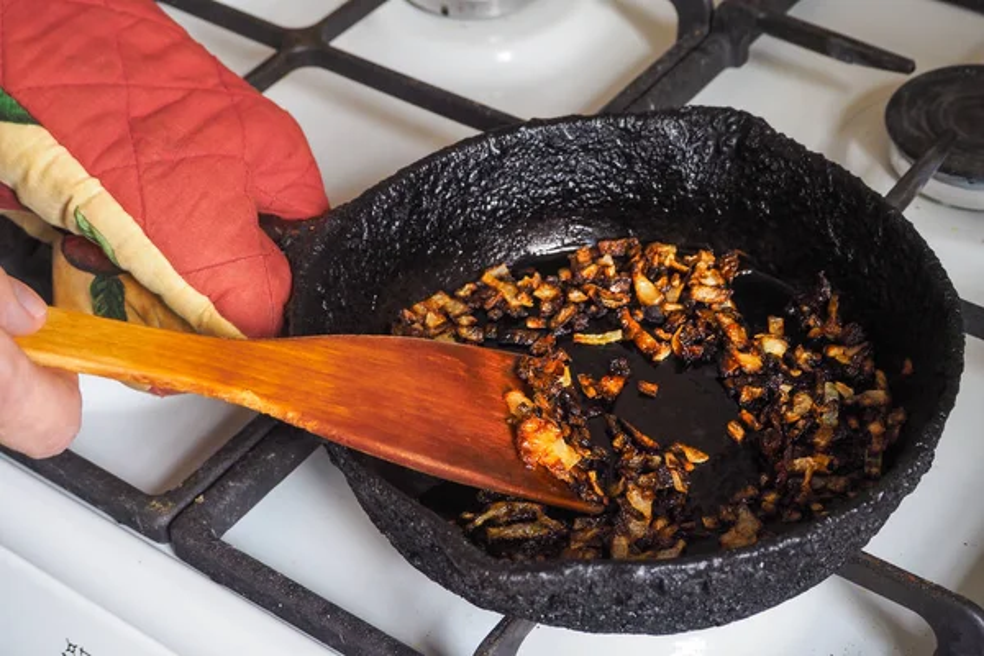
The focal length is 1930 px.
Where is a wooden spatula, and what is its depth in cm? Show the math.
Location: (332, 392)
Endpoints: (22, 338), (592, 505)
Apparent size = sqrt((592 - 22)**2 + (505 - 338)**2) = 594 px
Actual size ~ 18.1 cm
Distance = focal length * actual size / apparent size = 1930 * 18.1 / 594 = 58.8 cm
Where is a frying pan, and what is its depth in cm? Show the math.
Location: (666, 205)
Endpoints: (297, 274), (956, 373)
Apparent size = sqrt((956 - 297)**2 + (373 - 274)**2) = 666 px
Actual size ~ 22.6 cm
Distance = focal length * actual size / apparent size = 1930 * 22.6 / 666 = 65.5 cm
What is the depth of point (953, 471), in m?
0.608
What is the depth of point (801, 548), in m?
0.524
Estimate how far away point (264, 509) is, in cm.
61.3
